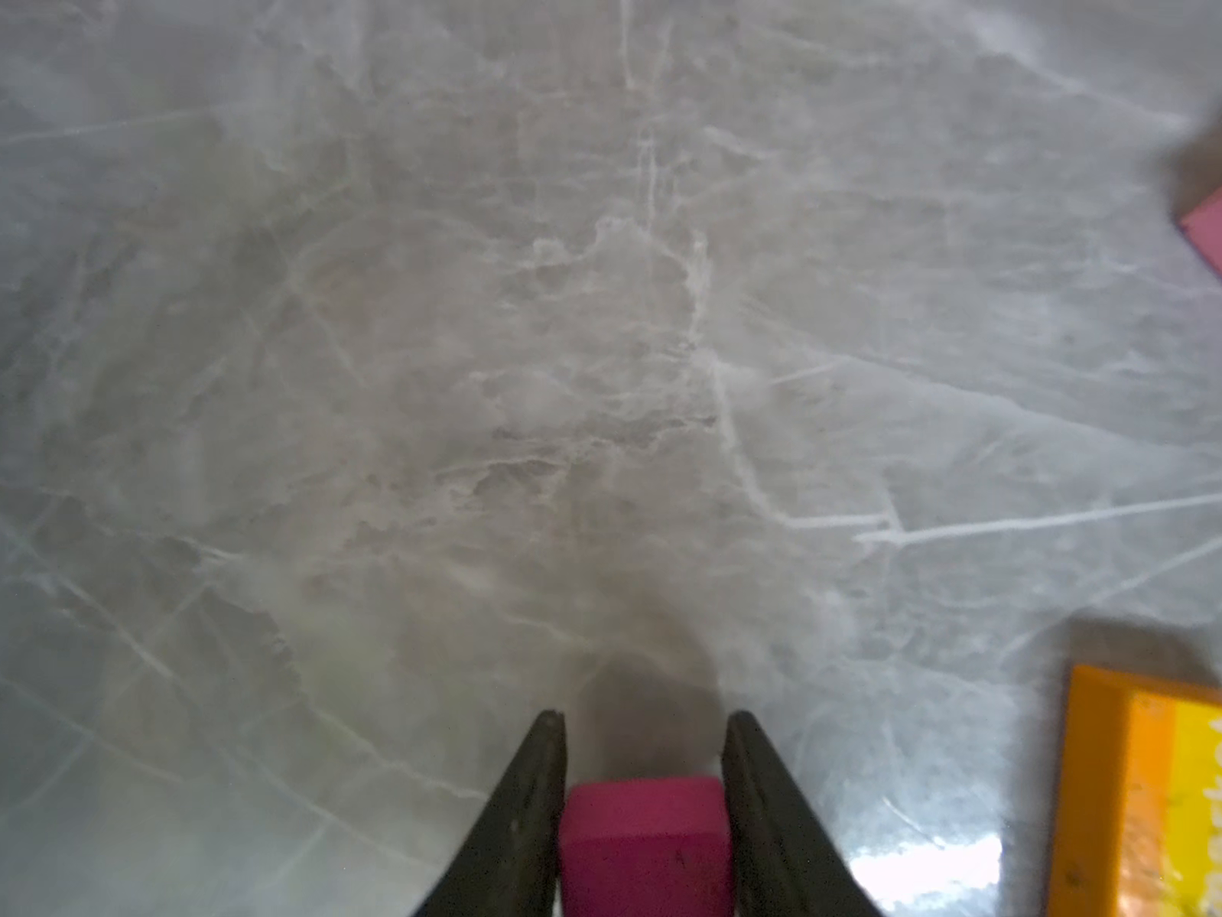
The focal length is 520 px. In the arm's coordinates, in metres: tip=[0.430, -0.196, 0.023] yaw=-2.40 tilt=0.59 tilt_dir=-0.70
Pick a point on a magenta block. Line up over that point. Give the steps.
Magenta block: pixel (645, 835)
Where the gripper would land: (645, 727)
Error right in the picture ≈ 0.001 m
Error up in the picture ≈ -0.008 m
Picture right, in the arm's axes = (cos(yaw), sin(yaw)) = (cos(-2.40), sin(-2.40)) = (-0.737, -0.675)
Picture up, in the arm's axes = (-sin(yaw), cos(yaw)) = (0.675, -0.737)
Move = error right * picture right + error up * picture up = 0.001 * (-0.737, -0.675) + (-0.008) * (0.675, -0.737) = (-0.006, 0.005) m
Target = tip + move = (0.430, -0.196) + (-0.006, 0.005) = (0.424, -0.191) m
Length of the move = sqrt((-0.006)^2 + 0.005^2) = 0.008 m
Lined up already (within 0.02 m)? 0.008 < 0.02, so yes
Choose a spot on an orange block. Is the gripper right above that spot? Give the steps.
Orange block: pixel (1181, 804)
Where the gripper would land: (645, 727)
Error right in the picture ≈ 0.088 m
Error up in the picture ≈ -0.005 m
Picture right, in the arm's axes = (cos(yaw), sin(yaw)) = (cos(-2.40), sin(-2.40)) = (-0.737, -0.675)
Picture up, in the arm's axes = (-sin(yaw), cos(yaw)) = (0.675, -0.737)
Move = error right * picture right + error up * picture up = 0.088 * (-0.737, -0.675) + (-0.005) * (0.675, -0.737) = (-0.068, -0.056) m
Target = tip + move = (0.430, -0.196) + (-0.068, -0.056) = (0.362, -0.252) m
Length of the move = sqrt((-0.068)^2 + (-0.056)^2) = 0.088 m
Lined up (within 0.02 m)? 0.088 >= 0.02, so no
